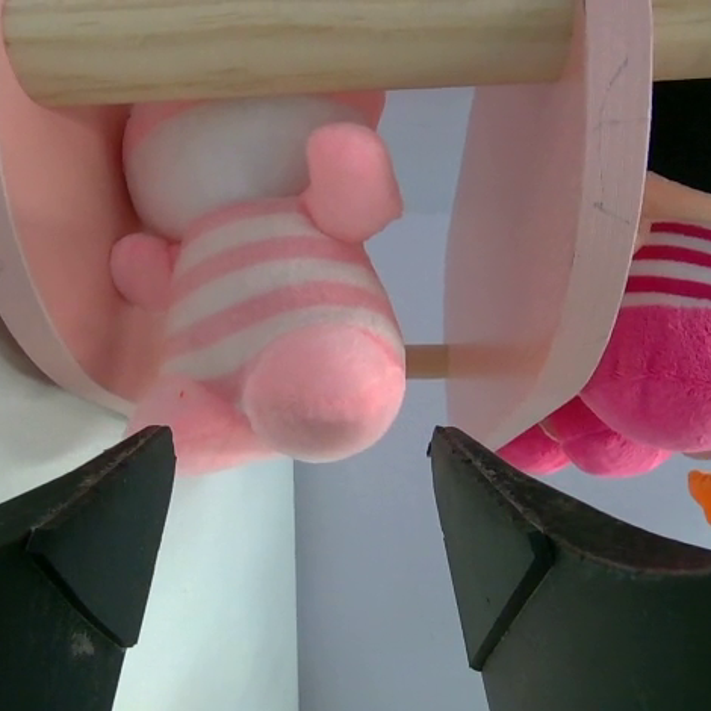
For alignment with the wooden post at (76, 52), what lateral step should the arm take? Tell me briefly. Roughly 2.5in left.
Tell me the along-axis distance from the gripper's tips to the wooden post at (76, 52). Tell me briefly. 3.5in.
